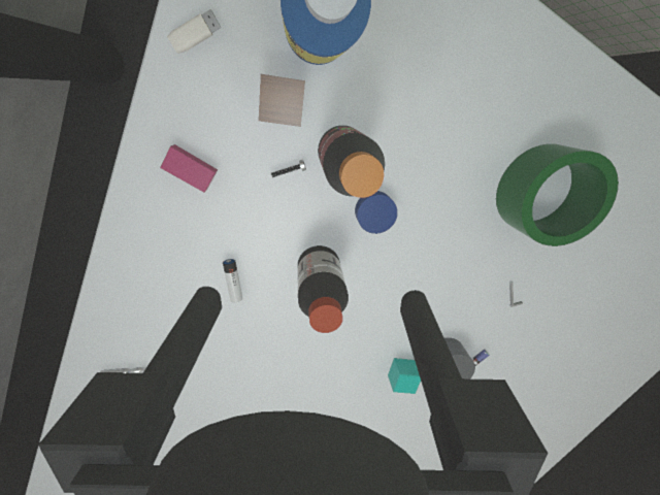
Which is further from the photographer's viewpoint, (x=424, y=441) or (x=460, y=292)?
(x=424, y=441)

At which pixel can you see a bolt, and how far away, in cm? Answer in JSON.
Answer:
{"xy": [289, 169], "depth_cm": 33.7}

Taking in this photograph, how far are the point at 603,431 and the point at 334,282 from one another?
1976mm

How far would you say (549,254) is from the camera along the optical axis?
16.40 inches

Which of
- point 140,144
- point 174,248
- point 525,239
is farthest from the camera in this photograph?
point 525,239

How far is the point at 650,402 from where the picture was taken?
1523 millimetres

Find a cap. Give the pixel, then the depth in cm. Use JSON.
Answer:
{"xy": [375, 212], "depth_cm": 35.4}

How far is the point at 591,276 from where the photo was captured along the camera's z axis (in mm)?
437

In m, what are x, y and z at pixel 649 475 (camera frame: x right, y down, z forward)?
(1.676, 1.199, 1.777)

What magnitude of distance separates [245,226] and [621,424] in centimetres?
206.0

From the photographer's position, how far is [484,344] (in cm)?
46.9

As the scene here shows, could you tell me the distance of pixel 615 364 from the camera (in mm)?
510

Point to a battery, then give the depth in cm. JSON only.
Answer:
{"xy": [232, 281], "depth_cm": 37.5}

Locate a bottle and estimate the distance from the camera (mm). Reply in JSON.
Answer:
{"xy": [352, 161], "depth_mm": 231}

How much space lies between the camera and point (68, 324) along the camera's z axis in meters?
1.083

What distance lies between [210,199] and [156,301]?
0.473ft

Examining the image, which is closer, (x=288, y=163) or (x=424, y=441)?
(x=288, y=163)

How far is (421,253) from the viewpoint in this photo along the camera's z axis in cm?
39.9

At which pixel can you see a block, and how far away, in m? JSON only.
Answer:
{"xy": [281, 100], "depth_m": 0.284}

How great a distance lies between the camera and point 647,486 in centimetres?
181.7

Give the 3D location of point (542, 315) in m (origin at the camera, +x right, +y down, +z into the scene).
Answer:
(0.287, 0.091, 0.456)

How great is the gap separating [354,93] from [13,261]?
41.19 inches
